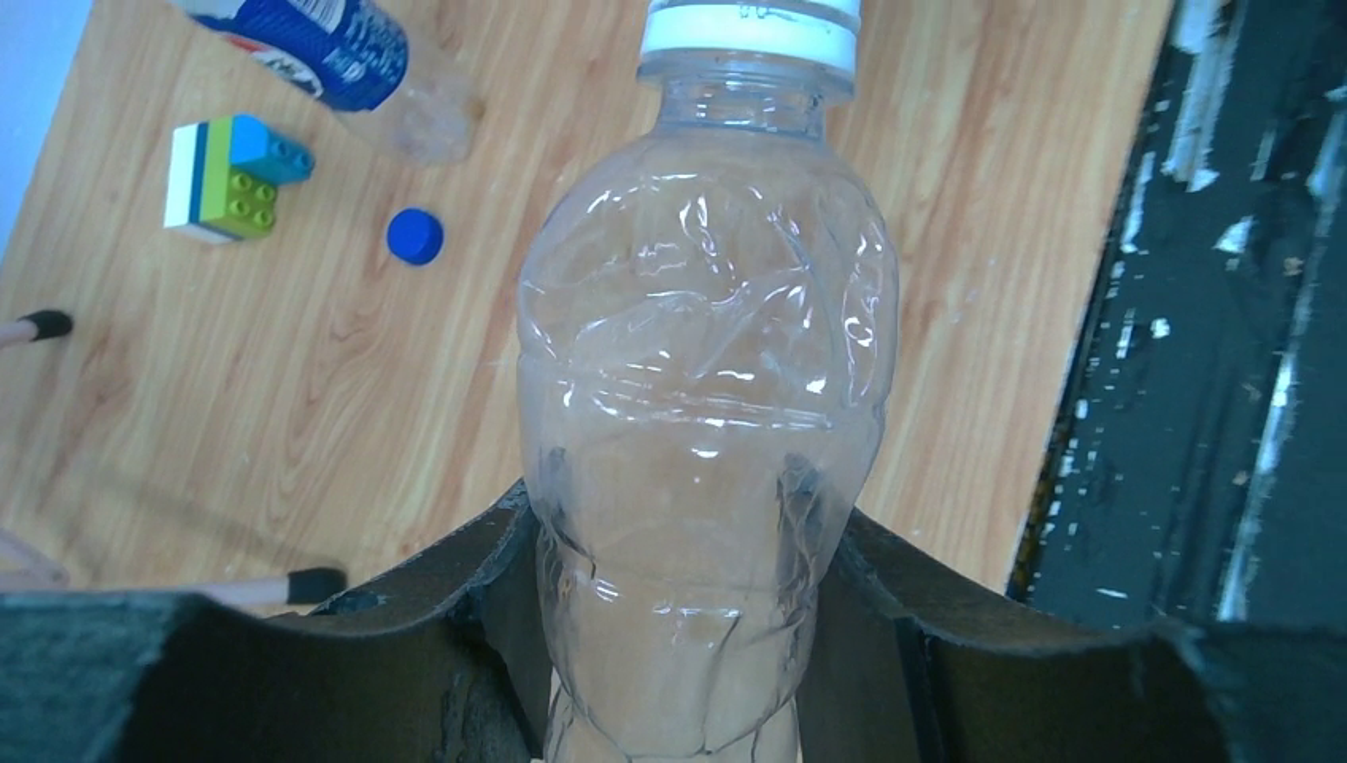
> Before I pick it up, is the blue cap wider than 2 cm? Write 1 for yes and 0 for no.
1
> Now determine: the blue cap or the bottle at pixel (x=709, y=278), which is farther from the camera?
The blue cap, by depth.
